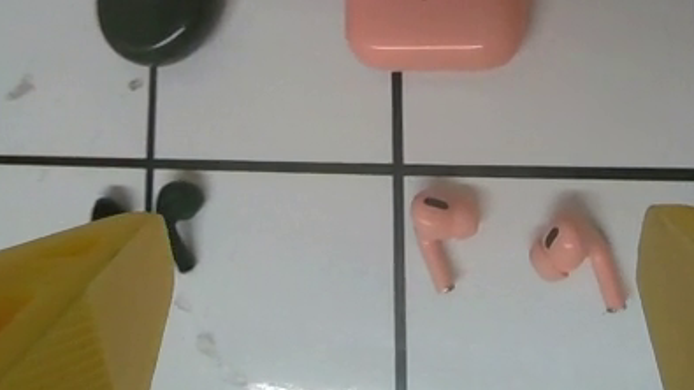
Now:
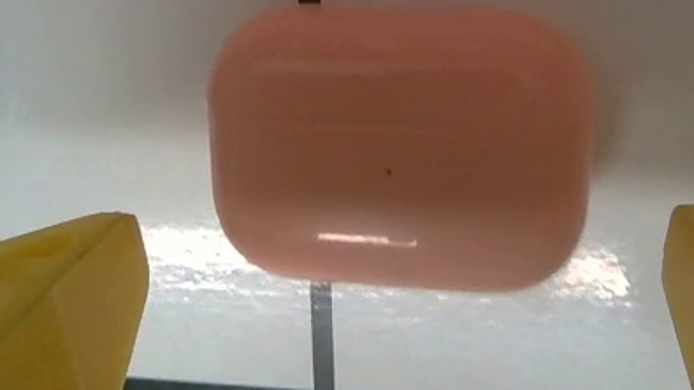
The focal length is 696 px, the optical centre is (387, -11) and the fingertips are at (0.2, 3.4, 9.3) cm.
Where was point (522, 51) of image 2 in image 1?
out of view
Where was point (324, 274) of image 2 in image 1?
[397, 65]
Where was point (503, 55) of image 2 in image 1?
out of view
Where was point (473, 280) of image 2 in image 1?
[468, 64]
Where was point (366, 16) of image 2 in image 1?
out of view
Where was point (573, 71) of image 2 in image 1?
out of view
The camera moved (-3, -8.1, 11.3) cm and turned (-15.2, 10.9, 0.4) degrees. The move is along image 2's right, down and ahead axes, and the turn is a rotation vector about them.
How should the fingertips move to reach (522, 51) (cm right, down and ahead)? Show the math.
Same point in image 1: out of view, so can't triangulate
Estimated depth ≈ 9.9 cm
Right of the camera = (x - centre x) · depth / focal length = (522 - 387) · 9.9 / 696 = 1.9 cm
Down from the camera = (y - centre y) · depth / focal length = (51 - (-11)) · 9.9 / 696 = 0.9 cm
Offset = (right, down, depth) - fingertips = (1.9, 0.9, 9.9) - (0.2, 3.4, 9.3) = (1.7, -2.5, 0.6) cm
Would closing now pinch that exact spot? no
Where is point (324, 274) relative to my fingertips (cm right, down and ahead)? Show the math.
Same point in image 1: (397, 65)
Lens distortion: small
With the camera's turn undone = (397, 65) rotated by (15.2, -10.9, -0.4) degrees = (262, -121)
Disparity in y = -121 - 274 = -395 px
Pixels from centre = -121 - (-11) = -110 px
Depth = (focal length · move down - pixels from centre · move ahead) / disparity = (696 · (-8.1) - (-110) · 11.3) / (-395) = (-5637.6 - (-1243)) / (-395) = -4394.6 / (-395) = 11.1 cm
Right of the camera = (x - centre x) · depth / focal length = (324 - 387) · 11.1 / 696 = -1.0 cm
Down from the camera = (y - centre y) · depth / focal length = (274 - (-11)) · 11.1 / 696 = 4.5 cm
Offset = (right, down, depth) - fingertips = (-1.0, 4.5, 11.1) - (0.2, 3.4, 9.3) = (-1.2, 1.1, 1.8) cm
Would closing now pinch that exact spot? maybe
